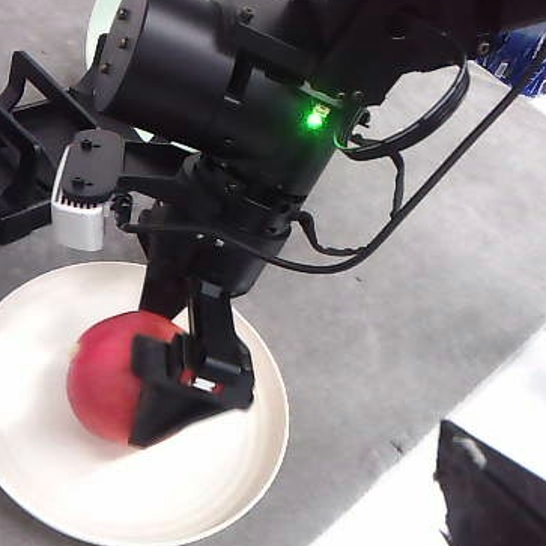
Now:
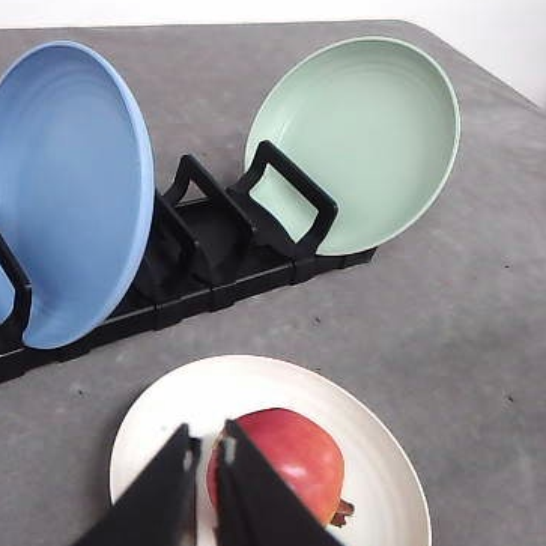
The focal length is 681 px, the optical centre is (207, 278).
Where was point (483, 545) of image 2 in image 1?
[336, 415]
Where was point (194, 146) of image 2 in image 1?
[30, 44]
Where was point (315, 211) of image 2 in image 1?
hidden
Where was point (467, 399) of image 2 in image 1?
[319, 284]
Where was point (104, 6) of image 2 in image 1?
out of view
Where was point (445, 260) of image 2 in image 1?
hidden
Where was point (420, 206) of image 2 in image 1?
hidden
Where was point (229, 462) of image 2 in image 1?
on the gripper
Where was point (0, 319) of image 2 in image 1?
out of view
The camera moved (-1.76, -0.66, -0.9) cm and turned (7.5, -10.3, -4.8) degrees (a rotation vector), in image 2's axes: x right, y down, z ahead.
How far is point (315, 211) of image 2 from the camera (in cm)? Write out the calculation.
Match in image 1: hidden, so can't triangulate
Depth ≈ 61.6 cm
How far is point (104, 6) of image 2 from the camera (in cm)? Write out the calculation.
Match in image 1: out of view, so can't triangulate
Depth ≈ 87.2 cm
